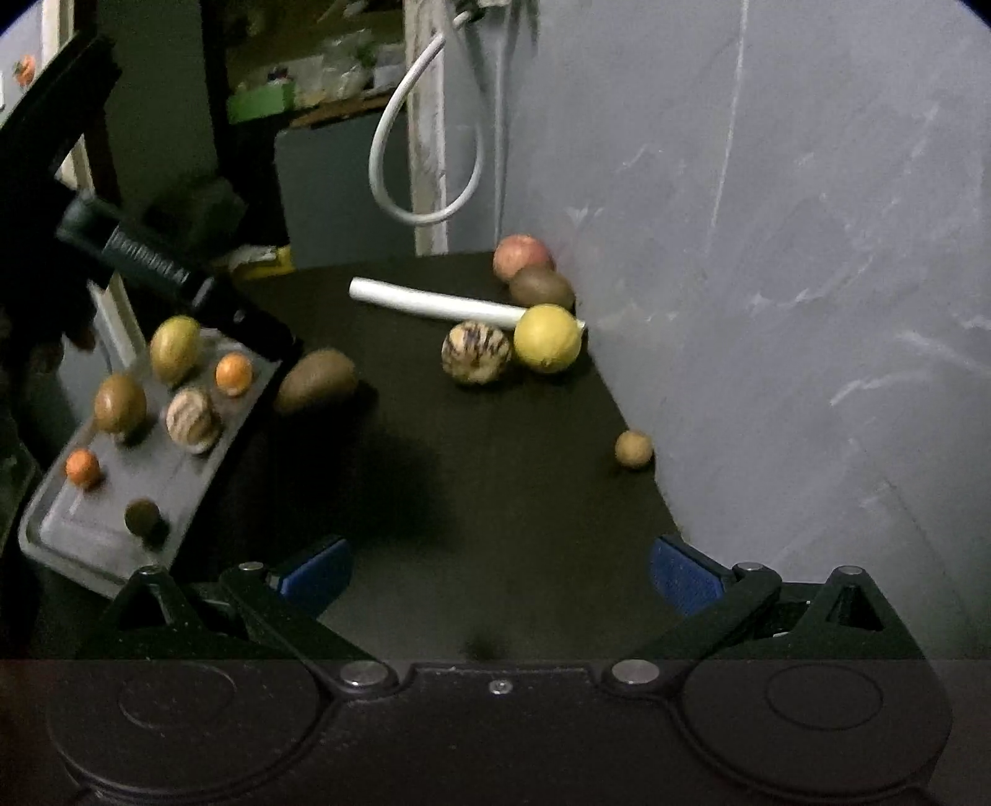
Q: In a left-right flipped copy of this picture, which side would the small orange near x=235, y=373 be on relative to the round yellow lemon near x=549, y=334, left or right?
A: right
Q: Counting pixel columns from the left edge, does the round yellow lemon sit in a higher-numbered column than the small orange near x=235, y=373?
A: yes
